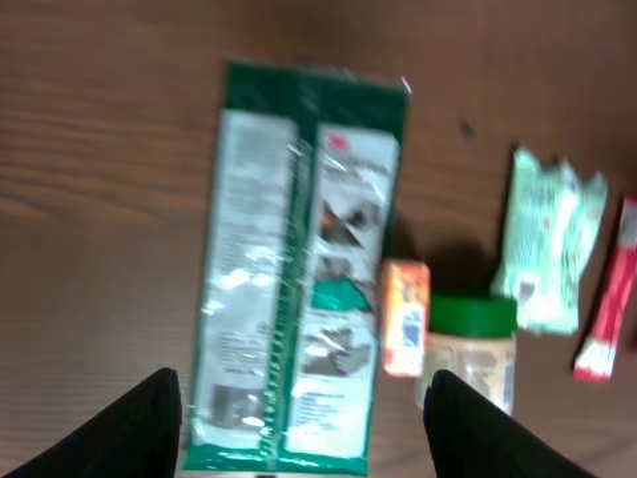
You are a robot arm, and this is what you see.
**Does the red stick packet @ x=596, y=358 appear on the right-hand side relative to the gripper?**
yes

**Give me the range from the camera to the red stick packet @ x=596, y=358.**
35.6 centimeters

**Where does the pale green packet @ x=555, y=211 sit laterally compared with the fingertips?**
right 19.4 centimeters

**Determine the axial distance between the fingertips and the orange box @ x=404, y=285.**
17.2 centimeters

**Could you tell me how far to the left or right the orange box is from the fingers?**
right 6.9 centimeters

**How far is the pale green packet @ x=555, y=211 in front of your fingers, counting only the direction they point?**
23.2 centimeters

